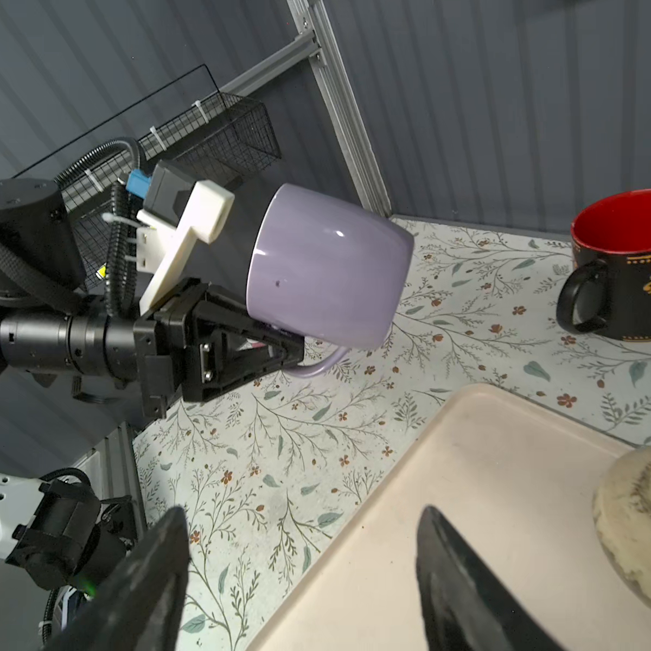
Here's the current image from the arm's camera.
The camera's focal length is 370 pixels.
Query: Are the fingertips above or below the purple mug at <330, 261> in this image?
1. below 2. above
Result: 1
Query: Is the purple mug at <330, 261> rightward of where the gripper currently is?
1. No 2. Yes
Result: 2
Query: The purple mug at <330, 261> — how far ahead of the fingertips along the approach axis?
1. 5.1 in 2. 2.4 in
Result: 1
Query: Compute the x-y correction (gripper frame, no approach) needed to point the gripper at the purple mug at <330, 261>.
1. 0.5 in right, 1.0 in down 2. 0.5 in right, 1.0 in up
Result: 2
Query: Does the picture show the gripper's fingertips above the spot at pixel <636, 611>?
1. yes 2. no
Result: 1
